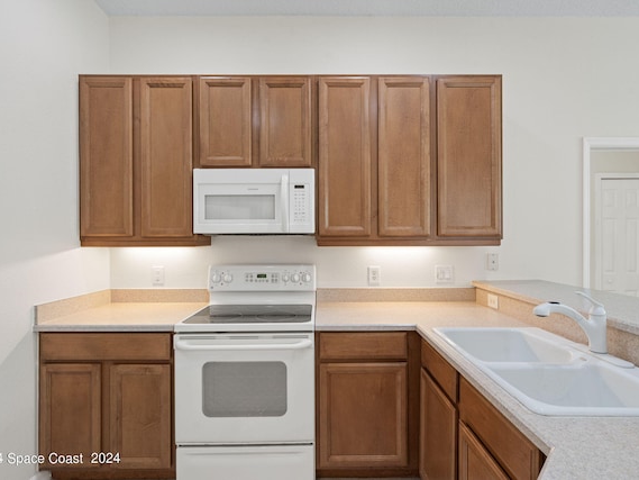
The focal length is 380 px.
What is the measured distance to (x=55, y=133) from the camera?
2110 mm

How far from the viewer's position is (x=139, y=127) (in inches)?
90.7

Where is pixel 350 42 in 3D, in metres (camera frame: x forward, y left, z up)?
(2.65, -0.22, 1.36)

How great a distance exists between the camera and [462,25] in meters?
2.65

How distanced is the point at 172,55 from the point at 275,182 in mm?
1256

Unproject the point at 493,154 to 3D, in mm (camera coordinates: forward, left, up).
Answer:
(2277, -1033, 506)

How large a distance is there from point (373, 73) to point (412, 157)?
2.50 ft

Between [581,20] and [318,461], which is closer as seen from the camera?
[318,461]

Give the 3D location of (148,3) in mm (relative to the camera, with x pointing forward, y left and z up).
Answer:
(2532, 1122, 1550)

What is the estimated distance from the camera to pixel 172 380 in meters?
2.00

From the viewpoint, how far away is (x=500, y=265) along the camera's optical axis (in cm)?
266

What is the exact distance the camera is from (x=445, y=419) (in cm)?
161

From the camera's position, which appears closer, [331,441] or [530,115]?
[331,441]

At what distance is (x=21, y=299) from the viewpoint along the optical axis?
1889 millimetres

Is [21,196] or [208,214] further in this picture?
[208,214]

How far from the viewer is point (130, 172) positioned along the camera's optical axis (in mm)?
2300

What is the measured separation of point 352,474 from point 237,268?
1.36 m

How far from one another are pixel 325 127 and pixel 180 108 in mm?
873

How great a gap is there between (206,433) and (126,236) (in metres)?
1.21

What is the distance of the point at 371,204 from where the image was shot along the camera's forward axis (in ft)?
7.56

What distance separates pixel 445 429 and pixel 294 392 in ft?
2.44
